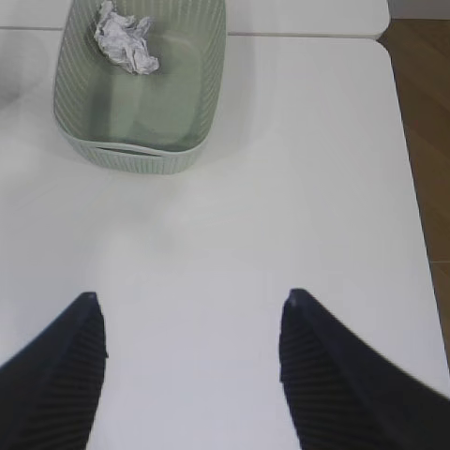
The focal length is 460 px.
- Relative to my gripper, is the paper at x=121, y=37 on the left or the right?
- I'd say left.
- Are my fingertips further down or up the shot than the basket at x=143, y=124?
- The fingertips are further down in the shot.
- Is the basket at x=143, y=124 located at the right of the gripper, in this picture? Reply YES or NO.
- NO
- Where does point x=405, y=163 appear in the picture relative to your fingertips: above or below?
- In the picture, point x=405, y=163 is above the fingertips.
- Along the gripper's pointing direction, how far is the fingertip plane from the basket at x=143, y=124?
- About 41.4 centimetres.
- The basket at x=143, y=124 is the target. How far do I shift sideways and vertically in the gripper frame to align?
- It's 4.5 centimetres to the left and 5.7 centimetres down in the gripper's frame.
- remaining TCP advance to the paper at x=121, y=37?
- 42.0 centimetres from the fingertips.
